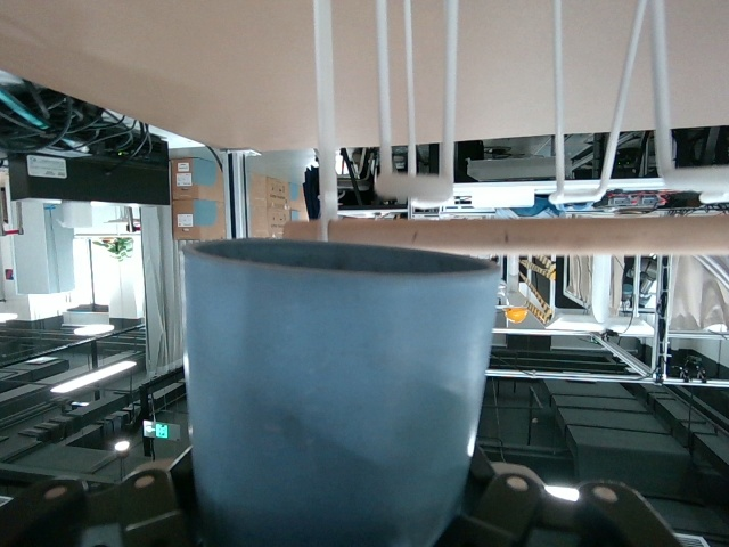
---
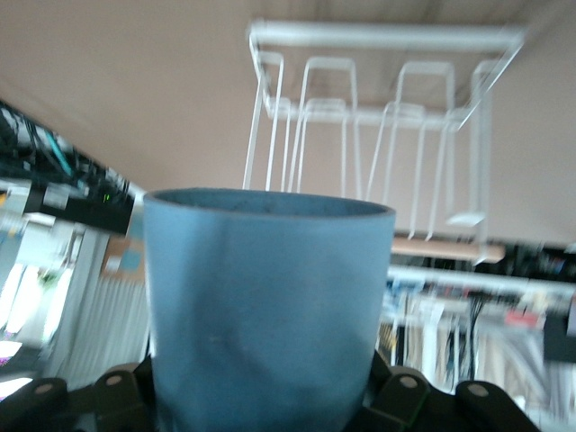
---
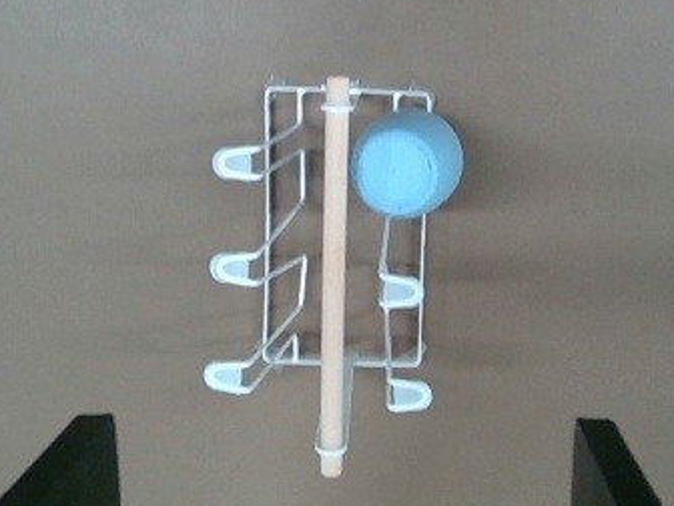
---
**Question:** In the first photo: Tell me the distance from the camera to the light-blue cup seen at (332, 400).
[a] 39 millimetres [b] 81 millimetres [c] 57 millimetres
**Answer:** [b] 81 millimetres

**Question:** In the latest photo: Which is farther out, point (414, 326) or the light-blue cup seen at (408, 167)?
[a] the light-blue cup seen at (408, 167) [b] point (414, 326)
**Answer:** [b] point (414, 326)

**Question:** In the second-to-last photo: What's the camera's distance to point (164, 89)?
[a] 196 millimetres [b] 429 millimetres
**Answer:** [b] 429 millimetres

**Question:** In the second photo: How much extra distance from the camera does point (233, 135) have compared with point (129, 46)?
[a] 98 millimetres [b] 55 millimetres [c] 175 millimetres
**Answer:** [c] 175 millimetres

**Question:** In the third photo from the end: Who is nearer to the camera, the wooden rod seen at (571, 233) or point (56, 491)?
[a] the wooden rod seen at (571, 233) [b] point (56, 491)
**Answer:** [b] point (56, 491)

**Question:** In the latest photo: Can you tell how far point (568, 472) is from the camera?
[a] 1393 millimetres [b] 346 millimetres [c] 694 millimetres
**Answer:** [c] 694 millimetres

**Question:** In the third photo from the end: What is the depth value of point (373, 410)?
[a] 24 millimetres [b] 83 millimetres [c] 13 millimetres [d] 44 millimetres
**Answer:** [b] 83 millimetres

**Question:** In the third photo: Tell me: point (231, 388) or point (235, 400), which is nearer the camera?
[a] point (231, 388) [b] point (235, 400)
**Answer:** [a] point (231, 388)

